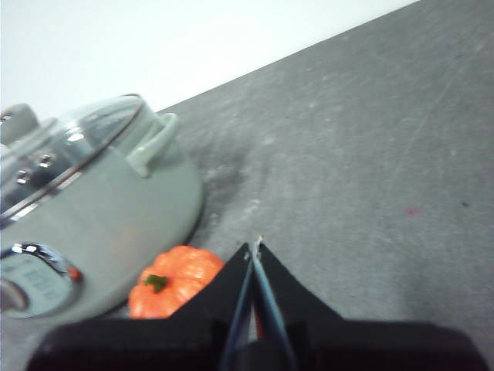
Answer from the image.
Prompt: The pumpkin at (x=171, y=282): lateral and vertical shift needed to align the TCP?
Response: Left 6.1 centimeters, then down 9.0 centimeters.

Prompt: How far back from the lens is the pumpkin at (x=171, y=282)?
Response: 26.1 centimeters.

Prompt: To center the gripper on the pot at (x=101, y=209), go left or right?
Response: Left.

Prompt: The pot at (x=101, y=209) is how far from the camera?
Response: 29.5 centimeters.

